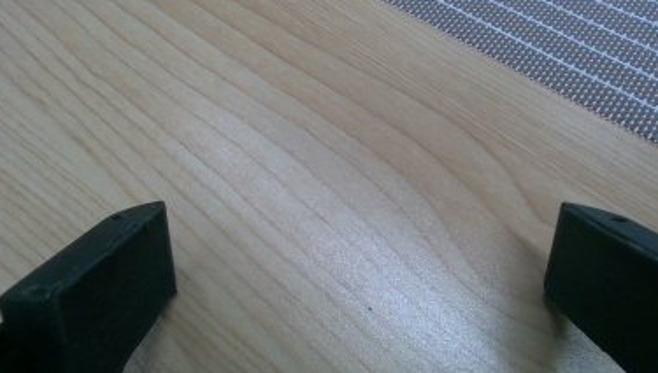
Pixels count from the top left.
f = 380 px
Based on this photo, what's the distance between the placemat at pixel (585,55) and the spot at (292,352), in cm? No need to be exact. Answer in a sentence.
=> The actual distance between the placemat at pixel (585,55) and the spot at (292,352) is close to 14 centimetres.
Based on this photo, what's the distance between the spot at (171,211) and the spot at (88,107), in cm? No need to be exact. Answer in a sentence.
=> The actual distance between the spot at (171,211) and the spot at (88,107) is close to 5 centimetres.
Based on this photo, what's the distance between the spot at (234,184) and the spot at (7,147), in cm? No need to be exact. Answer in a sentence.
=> The actual distance between the spot at (234,184) and the spot at (7,147) is close to 7 centimetres.
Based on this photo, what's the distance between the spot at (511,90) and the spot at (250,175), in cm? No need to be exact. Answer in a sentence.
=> The actual distance between the spot at (511,90) and the spot at (250,175) is close to 9 centimetres.
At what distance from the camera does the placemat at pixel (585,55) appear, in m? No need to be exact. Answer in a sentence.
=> From the viewpoint of this photo, the placemat at pixel (585,55) is 0.13 metres away.
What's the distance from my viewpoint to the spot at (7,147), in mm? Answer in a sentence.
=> The spot at (7,147) has a depth from the camera of 114 millimetres.
